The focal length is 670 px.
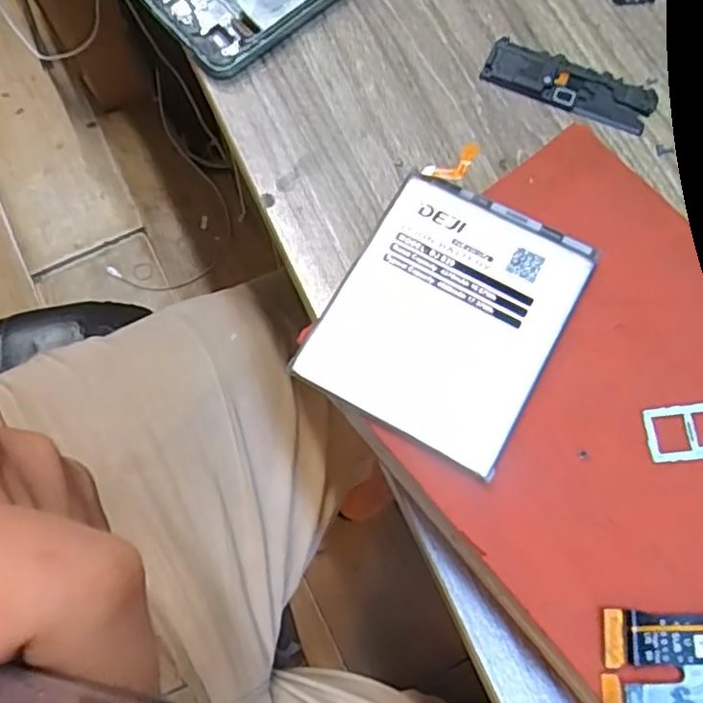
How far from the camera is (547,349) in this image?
0.609 feet

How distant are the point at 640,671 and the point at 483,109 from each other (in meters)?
0.20

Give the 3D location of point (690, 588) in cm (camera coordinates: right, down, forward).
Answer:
(8.7, 6.1, 17.1)

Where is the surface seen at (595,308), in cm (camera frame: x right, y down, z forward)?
(7.1, -1.2, 19.4)

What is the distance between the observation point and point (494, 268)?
0.629 feet

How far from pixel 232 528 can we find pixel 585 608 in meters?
0.28

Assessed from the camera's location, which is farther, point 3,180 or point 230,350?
point 3,180

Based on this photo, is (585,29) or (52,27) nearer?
(585,29)

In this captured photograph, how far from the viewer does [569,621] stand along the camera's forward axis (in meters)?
0.17

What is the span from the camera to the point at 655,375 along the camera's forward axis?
0.19 metres

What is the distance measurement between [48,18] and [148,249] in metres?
0.34

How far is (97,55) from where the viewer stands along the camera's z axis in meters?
0.98

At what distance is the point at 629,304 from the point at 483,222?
0.160 feet

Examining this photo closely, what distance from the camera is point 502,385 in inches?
7.20

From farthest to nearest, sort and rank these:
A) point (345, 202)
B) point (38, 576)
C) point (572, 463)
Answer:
point (345, 202), point (572, 463), point (38, 576)

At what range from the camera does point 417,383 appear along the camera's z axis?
18.4 cm

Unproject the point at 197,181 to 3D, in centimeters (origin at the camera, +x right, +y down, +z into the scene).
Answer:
(-24.5, -27.1, 106.5)

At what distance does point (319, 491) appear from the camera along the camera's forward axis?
0.42 metres

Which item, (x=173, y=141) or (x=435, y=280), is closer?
(x=435, y=280)

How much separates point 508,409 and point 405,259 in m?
0.05

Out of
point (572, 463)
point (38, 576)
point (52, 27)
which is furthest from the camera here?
point (52, 27)

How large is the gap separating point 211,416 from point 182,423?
17 millimetres

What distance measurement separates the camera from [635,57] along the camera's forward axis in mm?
266
